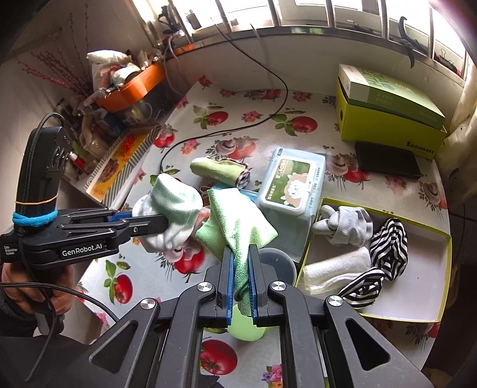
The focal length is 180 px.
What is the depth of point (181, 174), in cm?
41.6
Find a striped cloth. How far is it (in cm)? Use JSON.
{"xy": [385, 254], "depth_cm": 19.3}
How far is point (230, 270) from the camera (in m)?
0.09
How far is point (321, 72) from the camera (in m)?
0.37
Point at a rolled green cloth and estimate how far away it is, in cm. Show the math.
Pixel: (218, 170)
Edges: (192, 161), (249, 179)
Span in pixels = √((249 − 192)² + (179 − 161)²) = 60 px
Real span ≈ 11.7 cm
Distance from the camera = focal length × real span ÷ span in pixels = 180 × 11.7 ÷ 60 = 35.1 cm
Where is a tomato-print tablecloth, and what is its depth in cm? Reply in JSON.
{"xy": [256, 98], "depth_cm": 49.9}
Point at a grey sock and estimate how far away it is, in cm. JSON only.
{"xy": [346, 224], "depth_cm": 21.4}
